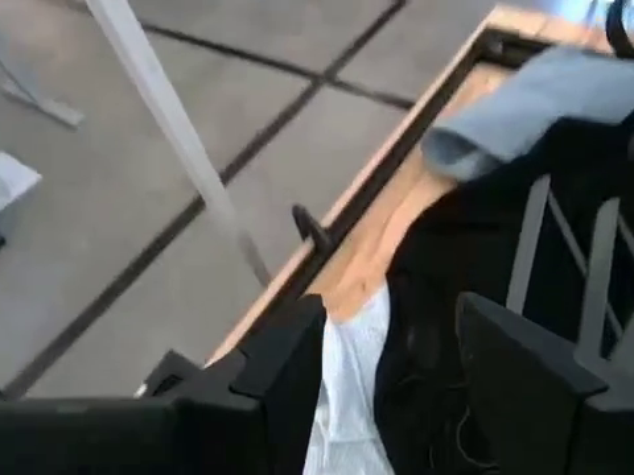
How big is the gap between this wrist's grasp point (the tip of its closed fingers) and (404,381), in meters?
0.34

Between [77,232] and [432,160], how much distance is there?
1768 millimetres

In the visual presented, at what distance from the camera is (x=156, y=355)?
146.1 cm

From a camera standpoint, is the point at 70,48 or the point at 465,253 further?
the point at 70,48

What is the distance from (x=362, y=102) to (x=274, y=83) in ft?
1.76

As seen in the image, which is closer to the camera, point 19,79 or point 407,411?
point 407,411

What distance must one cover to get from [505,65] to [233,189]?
4.550 feet

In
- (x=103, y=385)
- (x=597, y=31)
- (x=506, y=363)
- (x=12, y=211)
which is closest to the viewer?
(x=506, y=363)

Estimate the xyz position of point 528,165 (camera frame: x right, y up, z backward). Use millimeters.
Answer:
(254, 86, -491)

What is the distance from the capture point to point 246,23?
9.361ft

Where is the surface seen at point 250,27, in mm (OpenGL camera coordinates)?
(-422, 1355, -2808)

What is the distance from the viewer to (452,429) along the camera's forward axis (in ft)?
1.25

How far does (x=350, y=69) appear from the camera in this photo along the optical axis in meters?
2.33

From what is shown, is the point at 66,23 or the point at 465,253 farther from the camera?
the point at 66,23

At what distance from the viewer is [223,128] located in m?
2.19

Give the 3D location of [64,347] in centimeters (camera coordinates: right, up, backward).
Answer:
(-87.4, -38.4, -155.8)

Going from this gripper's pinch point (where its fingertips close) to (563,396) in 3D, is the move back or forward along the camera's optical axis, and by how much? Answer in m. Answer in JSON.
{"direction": "back", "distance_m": 0.048}

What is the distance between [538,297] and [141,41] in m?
0.49

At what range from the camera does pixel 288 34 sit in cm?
267.0

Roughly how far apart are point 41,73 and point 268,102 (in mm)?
1604

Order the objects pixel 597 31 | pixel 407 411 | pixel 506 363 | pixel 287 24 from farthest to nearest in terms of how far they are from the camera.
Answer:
pixel 287 24 → pixel 597 31 → pixel 407 411 → pixel 506 363

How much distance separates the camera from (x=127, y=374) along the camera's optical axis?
1.44m

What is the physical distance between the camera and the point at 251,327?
19.19 inches

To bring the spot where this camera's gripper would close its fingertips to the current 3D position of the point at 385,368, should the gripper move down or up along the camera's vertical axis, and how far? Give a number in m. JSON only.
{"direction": "down", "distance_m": 0.113}

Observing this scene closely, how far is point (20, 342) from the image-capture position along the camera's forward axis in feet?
5.28

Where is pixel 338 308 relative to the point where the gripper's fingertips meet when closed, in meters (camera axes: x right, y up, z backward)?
(0.006, -0.061, -0.386)

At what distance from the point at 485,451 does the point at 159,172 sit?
77.21 inches
